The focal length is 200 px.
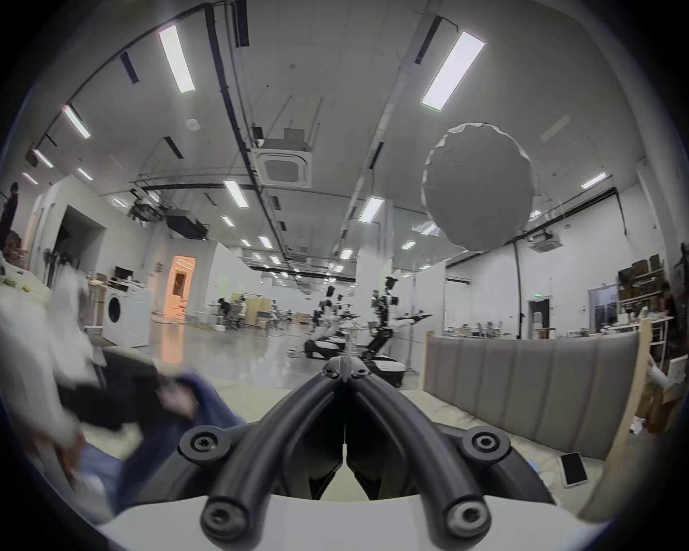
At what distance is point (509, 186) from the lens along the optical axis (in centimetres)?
83.3

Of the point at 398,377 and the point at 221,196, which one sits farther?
the point at 221,196

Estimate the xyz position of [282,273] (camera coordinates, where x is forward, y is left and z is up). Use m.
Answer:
(8.431, 2.639, 0.105)

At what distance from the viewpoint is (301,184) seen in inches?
146.86

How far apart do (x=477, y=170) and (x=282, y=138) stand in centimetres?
543.1

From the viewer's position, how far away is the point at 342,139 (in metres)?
4.665

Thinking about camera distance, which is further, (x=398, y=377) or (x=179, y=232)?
(x=179, y=232)

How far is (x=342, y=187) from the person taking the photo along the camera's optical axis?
6.755m

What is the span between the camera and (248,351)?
3792 millimetres

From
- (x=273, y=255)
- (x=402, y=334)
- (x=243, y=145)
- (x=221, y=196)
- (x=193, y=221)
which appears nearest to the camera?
(x=243, y=145)

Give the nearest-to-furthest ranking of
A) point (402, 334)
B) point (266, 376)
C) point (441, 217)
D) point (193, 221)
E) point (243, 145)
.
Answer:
1. point (441, 217)
2. point (266, 376)
3. point (243, 145)
4. point (402, 334)
5. point (193, 221)

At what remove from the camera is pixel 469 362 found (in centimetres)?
75.7

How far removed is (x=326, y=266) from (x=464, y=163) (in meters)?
8.179

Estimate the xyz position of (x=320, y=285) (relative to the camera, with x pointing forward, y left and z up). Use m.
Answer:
(8.477, 0.973, -0.391)

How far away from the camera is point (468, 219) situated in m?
1.140

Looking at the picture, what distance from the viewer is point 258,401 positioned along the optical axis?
74.2cm

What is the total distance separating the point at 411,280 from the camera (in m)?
3.815

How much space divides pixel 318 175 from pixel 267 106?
2880 mm

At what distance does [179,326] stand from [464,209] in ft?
22.439

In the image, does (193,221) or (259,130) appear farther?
(193,221)

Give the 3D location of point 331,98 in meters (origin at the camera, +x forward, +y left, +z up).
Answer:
(3.415, 0.287, 3.952)

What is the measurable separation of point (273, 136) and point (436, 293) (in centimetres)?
552.1

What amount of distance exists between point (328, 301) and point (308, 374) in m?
1.772
